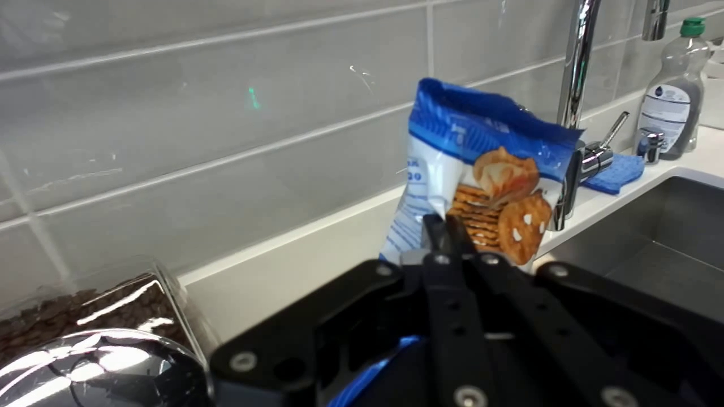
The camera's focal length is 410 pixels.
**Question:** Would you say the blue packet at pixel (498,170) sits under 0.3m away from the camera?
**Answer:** yes

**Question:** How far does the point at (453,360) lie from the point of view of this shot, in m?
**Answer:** Its depth is about 0.077m.

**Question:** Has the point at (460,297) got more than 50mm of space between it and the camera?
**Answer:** yes

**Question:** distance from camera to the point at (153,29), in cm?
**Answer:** 32.7cm.

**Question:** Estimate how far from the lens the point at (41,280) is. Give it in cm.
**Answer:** 35.4cm.

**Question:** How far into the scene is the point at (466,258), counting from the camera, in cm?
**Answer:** Somewhere near 13.0cm.

